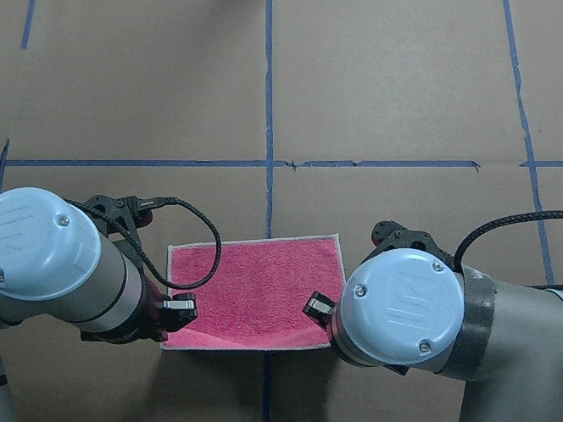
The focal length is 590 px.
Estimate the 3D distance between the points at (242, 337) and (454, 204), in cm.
36.6
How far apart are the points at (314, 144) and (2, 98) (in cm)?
49.7
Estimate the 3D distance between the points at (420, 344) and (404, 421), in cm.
43.0
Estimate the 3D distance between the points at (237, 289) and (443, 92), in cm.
45.5
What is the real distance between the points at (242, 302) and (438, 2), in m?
0.617
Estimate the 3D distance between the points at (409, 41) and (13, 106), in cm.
64.5
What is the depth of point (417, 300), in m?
0.384
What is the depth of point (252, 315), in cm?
81.2
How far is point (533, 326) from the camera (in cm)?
39.9
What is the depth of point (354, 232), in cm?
85.7
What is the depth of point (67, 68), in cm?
94.9
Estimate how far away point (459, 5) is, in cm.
100.4
